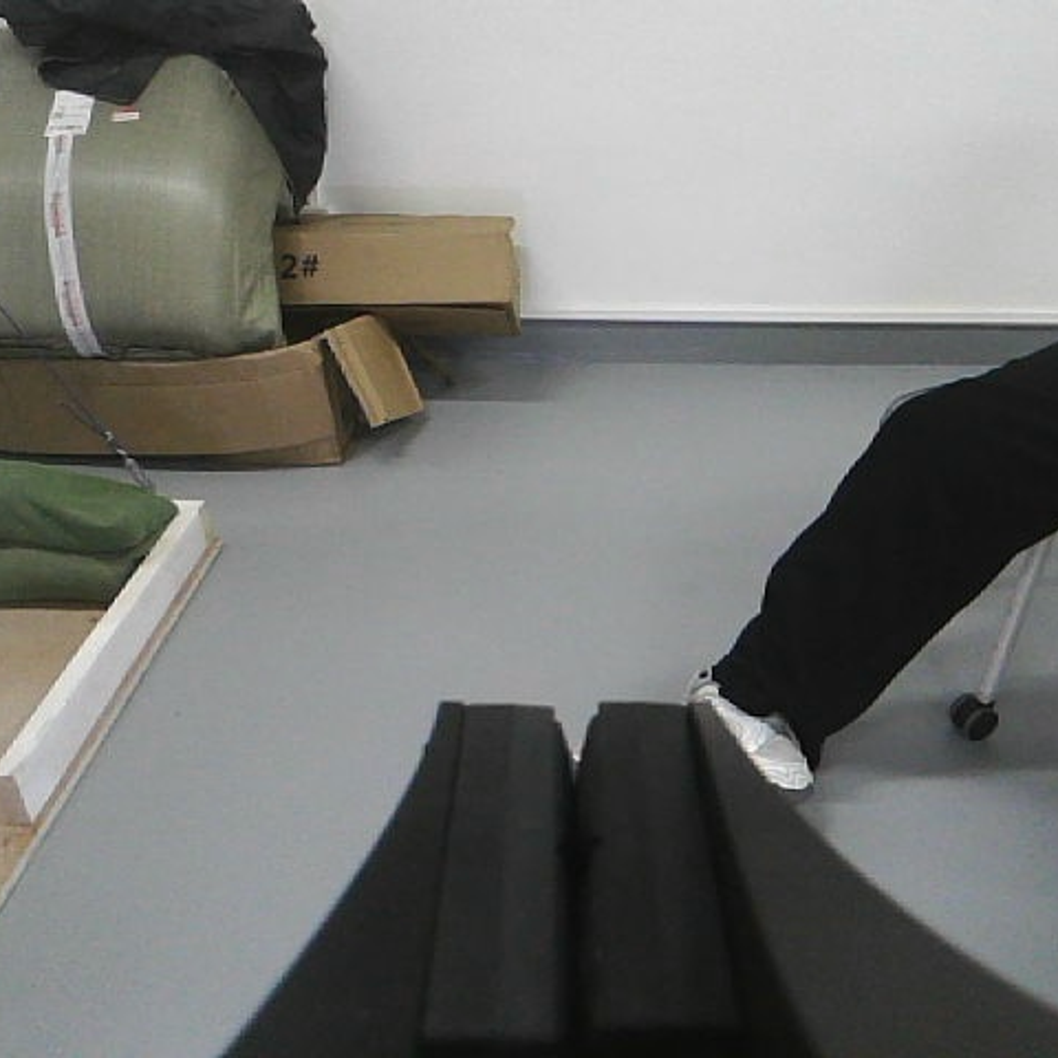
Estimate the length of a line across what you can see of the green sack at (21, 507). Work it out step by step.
True span ≈ 13.2 cm
Edge pixels: (20, 544), (24, 461)
Apparent span = √((24 − 20)² + (544 − 461)²) = 83 px
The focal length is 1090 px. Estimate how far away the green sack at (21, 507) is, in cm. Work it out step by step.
Depth = focal length × true span ÷ apparent span = 1090 × 13.2 ÷ 83 = 173.3 cm
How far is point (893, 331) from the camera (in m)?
2.491
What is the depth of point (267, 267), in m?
2.031
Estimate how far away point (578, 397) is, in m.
2.400
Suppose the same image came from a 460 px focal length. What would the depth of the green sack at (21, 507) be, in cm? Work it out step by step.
Depth = focal length × true span ÷ apparent span = 460 × 13.2 ÷ 83 = 73.2 cm
